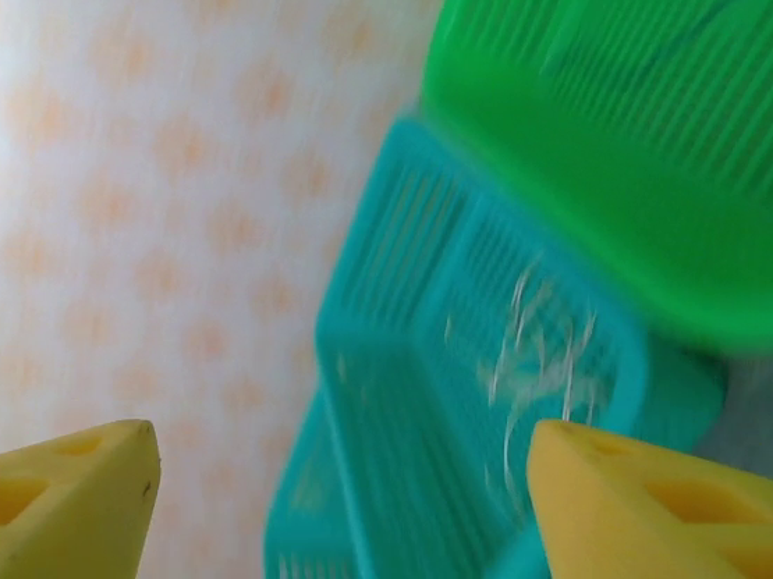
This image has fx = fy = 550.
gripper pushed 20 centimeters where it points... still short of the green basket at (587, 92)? Yes.
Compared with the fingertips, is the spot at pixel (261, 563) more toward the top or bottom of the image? Bottom.
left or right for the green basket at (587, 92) Right.
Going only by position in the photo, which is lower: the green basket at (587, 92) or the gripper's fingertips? The gripper's fingertips.
